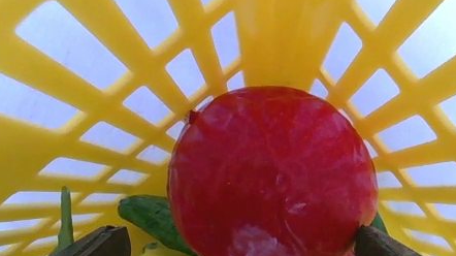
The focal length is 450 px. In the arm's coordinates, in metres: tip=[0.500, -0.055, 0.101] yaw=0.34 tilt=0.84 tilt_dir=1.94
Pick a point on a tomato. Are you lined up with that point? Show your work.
Tomato: pixel (272, 188)
Where the gripper would land, going straight down: (238, 241)
Error right in the picture: about 0.012 m
Error up in the picture: about 0.018 m
Picture right, in the arm's axes = (cos(yaw), sin(yaw)) = (cos(0.34), sin(0.34)) = (0.943, 0.333)
Picture up, in the arm's axes = (-sin(yaw), cos(yaw)) = (-0.333, 0.943)
Move = error right * picture right + error up * picture up = 0.012 * (0.943, 0.333) + 0.018 * (-0.333, 0.943) = (0.005, 0.021) m
Goal = tip + move = (0.500, -0.055) + (0.005, 0.021) = (0.505, -0.034) m
Distance to move = sqrt(0.005^2 + 0.021^2) = 0.022 m
Lined up (within 0.02 m)? 0.022 >= 0.02, so no
